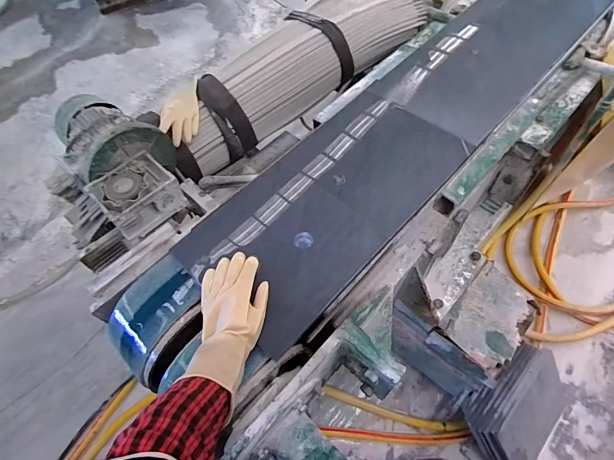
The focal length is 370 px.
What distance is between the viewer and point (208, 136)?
1.001 m

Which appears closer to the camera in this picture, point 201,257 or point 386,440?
point 201,257

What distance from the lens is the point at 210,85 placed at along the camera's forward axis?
1.054 m

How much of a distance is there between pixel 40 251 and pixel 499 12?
1.770m

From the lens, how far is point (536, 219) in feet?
5.135

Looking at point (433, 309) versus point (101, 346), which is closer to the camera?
point (433, 309)

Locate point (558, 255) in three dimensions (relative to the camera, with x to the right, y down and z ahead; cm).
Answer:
(101.5, 10.3, 148.5)

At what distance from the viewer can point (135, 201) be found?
2.307 feet

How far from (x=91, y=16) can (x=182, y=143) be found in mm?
1897

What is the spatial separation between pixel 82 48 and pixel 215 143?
5.686ft

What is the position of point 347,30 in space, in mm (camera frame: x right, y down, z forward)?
(120, -591, 1086)

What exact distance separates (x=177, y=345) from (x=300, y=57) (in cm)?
86.3

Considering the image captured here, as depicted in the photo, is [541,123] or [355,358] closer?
[355,358]

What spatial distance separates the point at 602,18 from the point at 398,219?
917 mm

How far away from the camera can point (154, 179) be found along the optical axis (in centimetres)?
74.9

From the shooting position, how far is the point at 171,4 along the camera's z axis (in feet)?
7.745

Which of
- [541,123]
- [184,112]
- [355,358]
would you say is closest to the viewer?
[355,358]

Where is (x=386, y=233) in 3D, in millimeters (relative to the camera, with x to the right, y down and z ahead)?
(153, 6, 706)

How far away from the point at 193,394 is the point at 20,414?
113.9 centimetres

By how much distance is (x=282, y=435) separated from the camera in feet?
2.044

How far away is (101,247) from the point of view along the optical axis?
31.07 inches

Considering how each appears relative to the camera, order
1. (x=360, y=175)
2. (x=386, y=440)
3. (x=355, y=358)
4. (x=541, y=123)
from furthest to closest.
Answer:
(x=386, y=440) > (x=541, y=123) > (x=360, y=175) > (x=355, y=358)

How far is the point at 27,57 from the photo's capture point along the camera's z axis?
77.72 inches
